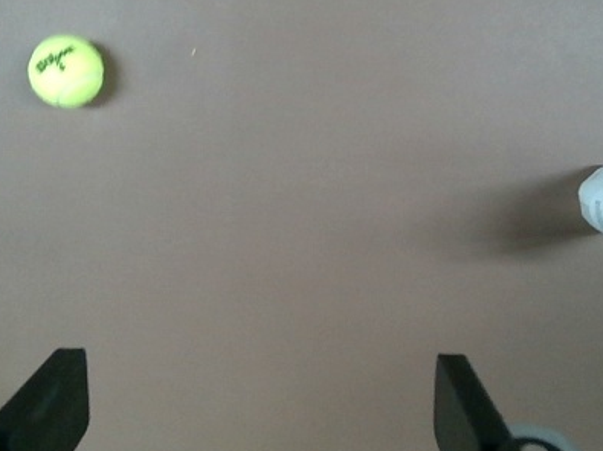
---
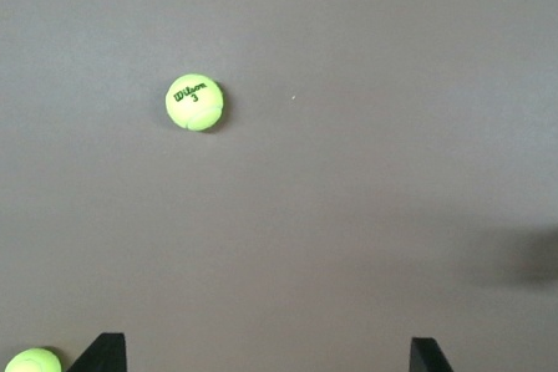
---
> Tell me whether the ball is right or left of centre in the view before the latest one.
left
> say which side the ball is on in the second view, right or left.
left
